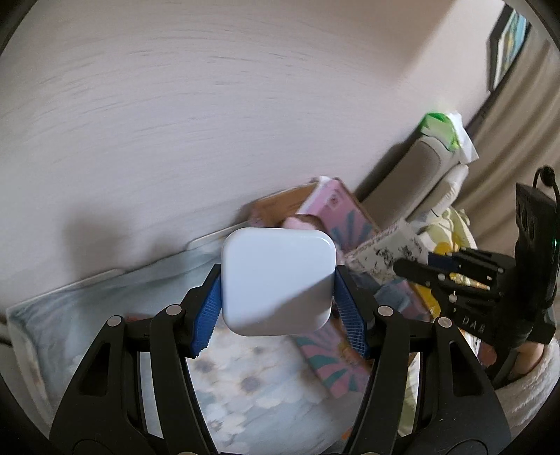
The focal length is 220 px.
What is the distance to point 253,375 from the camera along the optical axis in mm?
268

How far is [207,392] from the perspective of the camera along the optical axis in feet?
0.75

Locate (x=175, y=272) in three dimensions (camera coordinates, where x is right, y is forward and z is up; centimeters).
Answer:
(-15.9, 30.0, -7.8)

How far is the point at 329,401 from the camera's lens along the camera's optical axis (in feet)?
0.88

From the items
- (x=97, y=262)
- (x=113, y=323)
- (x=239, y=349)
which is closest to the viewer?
(x=113, y=323)

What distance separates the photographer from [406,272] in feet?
0.64

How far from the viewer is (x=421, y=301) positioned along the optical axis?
0.29 meters

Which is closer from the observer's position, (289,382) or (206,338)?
(206,338)

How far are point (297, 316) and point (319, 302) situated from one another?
1.5cm

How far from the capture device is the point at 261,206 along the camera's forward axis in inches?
11.96

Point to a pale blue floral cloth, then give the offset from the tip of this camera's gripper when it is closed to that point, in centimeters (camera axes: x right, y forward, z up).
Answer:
[241,378], offset (-5.6, 12.9, -19.9)

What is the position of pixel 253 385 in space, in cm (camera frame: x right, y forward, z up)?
(-3.9, 25.8, -24.8)

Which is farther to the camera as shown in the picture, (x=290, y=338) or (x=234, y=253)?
(x=290, y=338)

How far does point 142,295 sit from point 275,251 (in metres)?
0.28

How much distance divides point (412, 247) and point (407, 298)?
167 mm

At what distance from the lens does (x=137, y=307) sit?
0.836 ft

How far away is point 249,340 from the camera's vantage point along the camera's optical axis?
0.982 ft

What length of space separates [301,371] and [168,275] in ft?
0.86

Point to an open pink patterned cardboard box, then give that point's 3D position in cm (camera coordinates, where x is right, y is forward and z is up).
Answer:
(350, 216), at (13.0, 38.0, 1.0)
